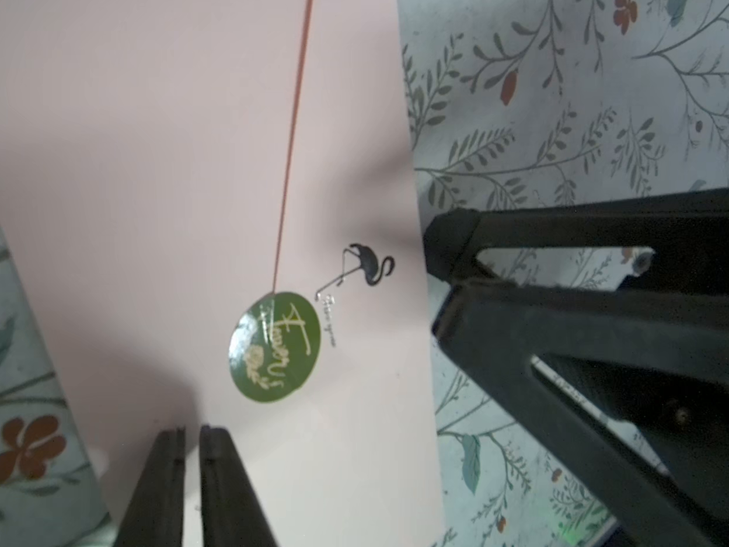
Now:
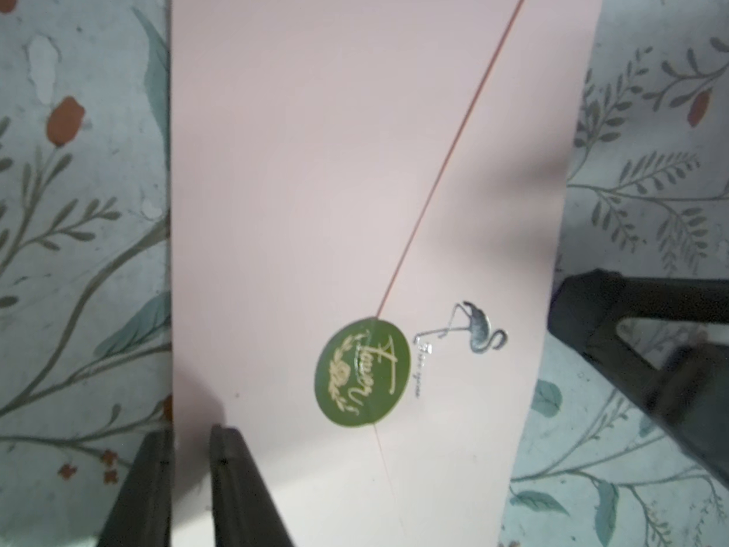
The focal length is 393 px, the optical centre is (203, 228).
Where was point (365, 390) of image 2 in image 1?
moved
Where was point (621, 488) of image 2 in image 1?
[481, 437]
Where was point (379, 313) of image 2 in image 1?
moved
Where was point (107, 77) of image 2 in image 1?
out of view
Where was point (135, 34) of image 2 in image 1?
out of view
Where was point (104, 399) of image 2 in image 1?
out of view
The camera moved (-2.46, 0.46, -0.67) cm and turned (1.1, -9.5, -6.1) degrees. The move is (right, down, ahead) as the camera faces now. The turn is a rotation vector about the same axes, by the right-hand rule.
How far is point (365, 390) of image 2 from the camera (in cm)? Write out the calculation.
Same point in image 1: it moved, so can't triangulate
Estimated depth ≈ 10.2 cm
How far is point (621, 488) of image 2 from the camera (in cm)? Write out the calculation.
Same point in image 1: (481, 437)
Lens distortion: small, but non-square pixels can throw off triangulation
Estimated depth ≈ 13.9 cm
